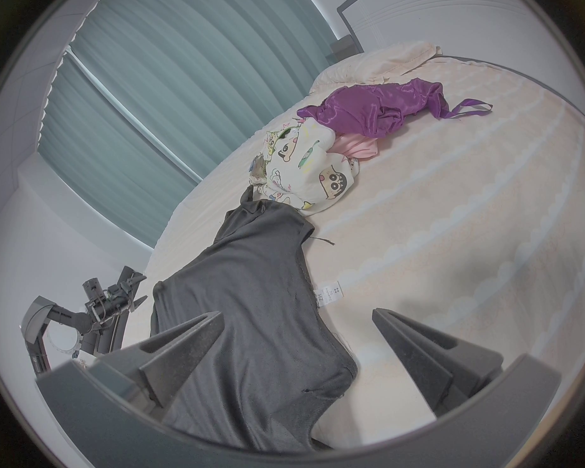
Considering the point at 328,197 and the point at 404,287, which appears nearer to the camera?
the point at 404,287

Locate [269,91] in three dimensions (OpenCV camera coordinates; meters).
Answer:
(-0.195, -1.190, 1.093)

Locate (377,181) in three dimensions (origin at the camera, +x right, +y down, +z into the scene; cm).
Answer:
(12.2, -7.6, 21.2)

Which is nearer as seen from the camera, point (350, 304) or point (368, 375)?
point (368, 375)

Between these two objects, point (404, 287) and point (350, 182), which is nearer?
point (404, 287)

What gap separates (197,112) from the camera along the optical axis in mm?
1090

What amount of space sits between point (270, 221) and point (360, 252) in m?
0.154

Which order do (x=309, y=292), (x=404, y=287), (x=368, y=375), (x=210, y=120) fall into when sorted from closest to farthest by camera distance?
(x=368, y=375) < (x=404, y=287) < (x=309, y=292) < (x=210, y=120)

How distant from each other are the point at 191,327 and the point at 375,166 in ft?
0.942

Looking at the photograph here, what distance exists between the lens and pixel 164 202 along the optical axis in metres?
1.631

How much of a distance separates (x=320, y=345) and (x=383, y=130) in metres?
0.306

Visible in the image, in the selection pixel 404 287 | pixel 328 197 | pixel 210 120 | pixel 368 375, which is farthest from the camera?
pixel 210 120

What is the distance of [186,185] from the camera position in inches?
60.96

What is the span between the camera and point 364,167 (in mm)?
241

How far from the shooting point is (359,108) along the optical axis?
19.8 cm

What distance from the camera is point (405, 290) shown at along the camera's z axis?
128mm

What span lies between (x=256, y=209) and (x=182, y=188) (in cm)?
174.5

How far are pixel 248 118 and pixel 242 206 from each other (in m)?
1.316

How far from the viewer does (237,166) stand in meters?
0.740

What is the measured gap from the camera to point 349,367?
11.5 cm

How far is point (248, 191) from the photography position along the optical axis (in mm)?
372

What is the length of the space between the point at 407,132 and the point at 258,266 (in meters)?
0.348

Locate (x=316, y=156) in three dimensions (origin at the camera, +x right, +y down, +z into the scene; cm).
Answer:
(3.0, -9.6, 19.1)
